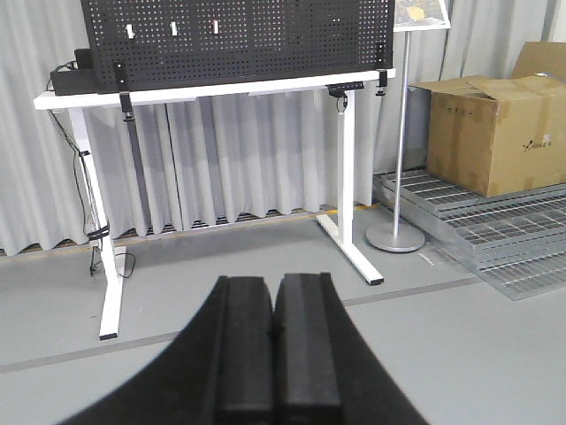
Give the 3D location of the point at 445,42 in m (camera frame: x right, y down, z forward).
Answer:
(0.938, -0.814, 2.408)

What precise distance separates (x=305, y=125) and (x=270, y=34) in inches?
34.44

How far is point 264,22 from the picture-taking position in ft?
4.541

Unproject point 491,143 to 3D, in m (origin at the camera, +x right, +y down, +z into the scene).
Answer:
(0.960, -0.211, 1.941)

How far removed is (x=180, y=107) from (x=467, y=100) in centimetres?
132.5

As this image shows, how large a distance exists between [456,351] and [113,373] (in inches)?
42.78

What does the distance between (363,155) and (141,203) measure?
47.16 inches

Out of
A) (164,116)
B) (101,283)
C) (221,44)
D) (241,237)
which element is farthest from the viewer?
(241,237)

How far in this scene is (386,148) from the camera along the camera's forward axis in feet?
8.486

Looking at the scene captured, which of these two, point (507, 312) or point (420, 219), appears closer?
point (507, 312)

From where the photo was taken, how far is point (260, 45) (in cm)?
140.6

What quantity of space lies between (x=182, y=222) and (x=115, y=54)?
1070 millimetres

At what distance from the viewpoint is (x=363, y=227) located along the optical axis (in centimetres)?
226.2

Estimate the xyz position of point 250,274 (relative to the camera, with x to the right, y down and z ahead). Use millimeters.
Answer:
(-97, 346, 1833)

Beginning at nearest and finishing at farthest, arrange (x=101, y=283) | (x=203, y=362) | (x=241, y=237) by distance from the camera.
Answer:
(x=203, y=362) → (x=101, y=283) → (x=241, y=237)

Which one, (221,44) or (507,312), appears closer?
(221,44)

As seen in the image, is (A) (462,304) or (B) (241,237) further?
(B) (241,237)

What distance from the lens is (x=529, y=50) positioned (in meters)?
2.362

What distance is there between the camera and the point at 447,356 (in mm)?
1382

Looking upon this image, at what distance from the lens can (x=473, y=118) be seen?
2.009 meters

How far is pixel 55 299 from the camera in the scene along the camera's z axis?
176.8cm

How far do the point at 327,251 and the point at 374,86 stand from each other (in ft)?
2.871

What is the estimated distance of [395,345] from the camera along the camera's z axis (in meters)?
1.438
